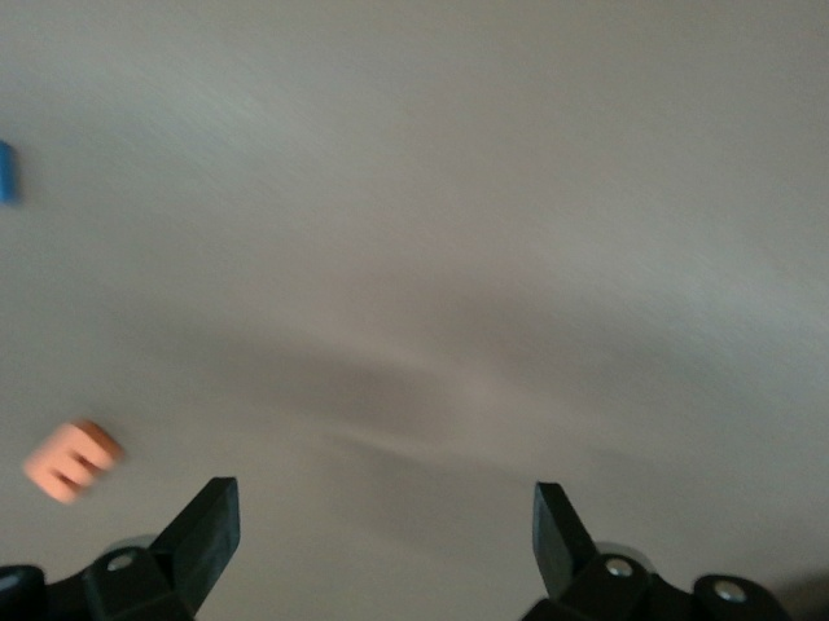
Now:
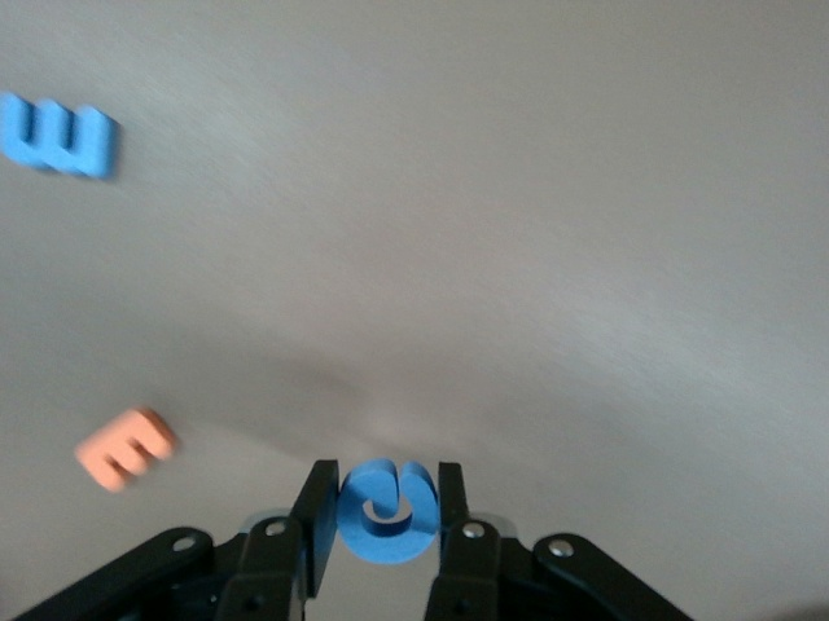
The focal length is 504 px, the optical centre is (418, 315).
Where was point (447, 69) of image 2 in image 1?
out of view
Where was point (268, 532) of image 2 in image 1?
on the gripper
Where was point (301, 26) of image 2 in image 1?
out of view
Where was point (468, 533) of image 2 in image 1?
on the gripper
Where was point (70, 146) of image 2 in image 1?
out of view
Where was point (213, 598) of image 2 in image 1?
on the gripper
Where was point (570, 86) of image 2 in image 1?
out of view
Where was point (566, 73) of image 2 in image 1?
out of view
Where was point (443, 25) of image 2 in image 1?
out of view
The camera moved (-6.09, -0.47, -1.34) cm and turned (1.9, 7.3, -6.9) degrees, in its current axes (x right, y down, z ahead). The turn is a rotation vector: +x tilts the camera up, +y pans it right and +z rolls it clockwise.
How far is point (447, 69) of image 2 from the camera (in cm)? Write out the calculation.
In image 1: out of view, so can't triangulate
Estimated depth ≈ 20.0 cm
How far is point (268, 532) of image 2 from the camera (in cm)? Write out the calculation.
In image 1: it moves with the camera, so can't triangulate
Estimated depth ≈ 11.6 cm
